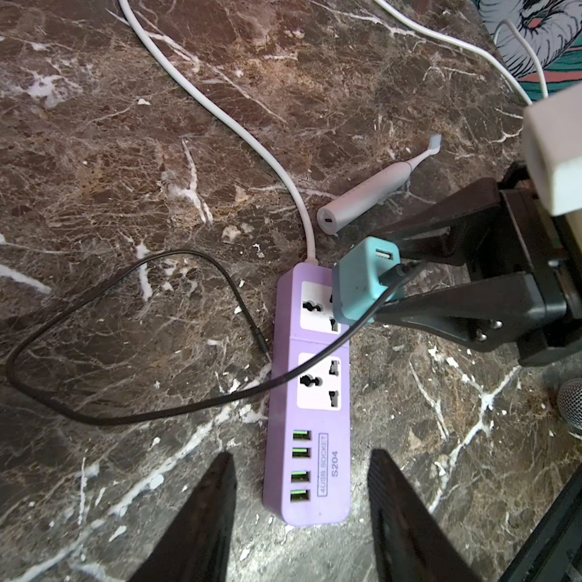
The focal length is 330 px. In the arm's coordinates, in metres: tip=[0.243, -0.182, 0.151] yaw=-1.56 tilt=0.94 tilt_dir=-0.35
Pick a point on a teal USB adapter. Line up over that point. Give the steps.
Teal USB adapter: pixel (362, 282)
Where the gripper would land: (208, 443)
Offset right in the picture ≈ 0.064 m
Offset up in the picture ≈ 0.082 m
Picture right, in the arm's axes = (cos(yaw), sin(yaw)) = (cos(-1.56), sin(-1.56)) = (0.011, -1.000)
Picture up, in the arm's axes = (-sin(yaw), cos(yaw)) = (1.000, 0.011)
Move = offset right × picture right + offset up × picture up = 0.064 × (0.011, -1.000) + 0.082 × (1.000, 0.011) = (0.083, -0.063) m
New position = tip + move = (0.243, -0.182) + (0.083, -0.063) = (0.326, -0.245) m
Distance to move = √(0.083² + (-0.063)²) = 0.104 m
Already lined up (within 0.02 m)? 0.104 ≥ 0.02, so no
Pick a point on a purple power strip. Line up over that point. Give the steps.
Purple power strip: pixel (313, 383)
Where the gripper would land: (208, 443)
Offset right in the picture ≈ 0.060 m
Offset up in the picture ≈ 0.033 m
Picture right, in the arm's axes = (cos(yaw), sin(yaw)) = (cos(-1.56), sin(-1.56)) = (0.011, -1.000)
Picture up, in the arm's axes = (-sin(yaw), cos(yaw)) = (1.000, 0.011)
Move = offset right × picture right + offset up × picture up = 0.060 × (0.011, -1.000) + 0.033 × (1.000, 0.011) = (0.034, -0.060) m
New position = tip + move = (0.243, -0.182) + (0.034, -0.060) = (0.277, -0.242) m
Distance to move = √(0.034² + (-0.060)²) = 0.069 m
Already lined up (within 0.02 m)? 0.069 ≥ 0.02, so no
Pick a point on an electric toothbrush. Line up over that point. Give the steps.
Electric toothbrush: pixel (372, 188)
Where the gripper would land: (208, 443)
Offset right in the picture ≈ 0.131 m
Offset up in the picture ≈ 0.208 m
Picture right, in the arm's axes = (cos(yaw), sin(yaw)) = (cos(-1.56), sin(-1.56)) = (0.011, -1.000)
Picture up, in the arm's axes = (-sin(yaw), cos(yaw)) = (1.000, 0.011)
Move = offset right × picture right + offset up × picture up = 0.131 × (0.011, -1.000) + 0.208 × (1.000, 0.011) = (0.209, -0.129) m
New position = tip + move = (0.243, -0.182) + (0.209, -0.129) = (0.452, -0.311) m
Distance to move = √(0.209² + (-0.129)²) = 0.246 m
Already lined up (within 0.02 m)? 0.246 ≥ 0.02, so no
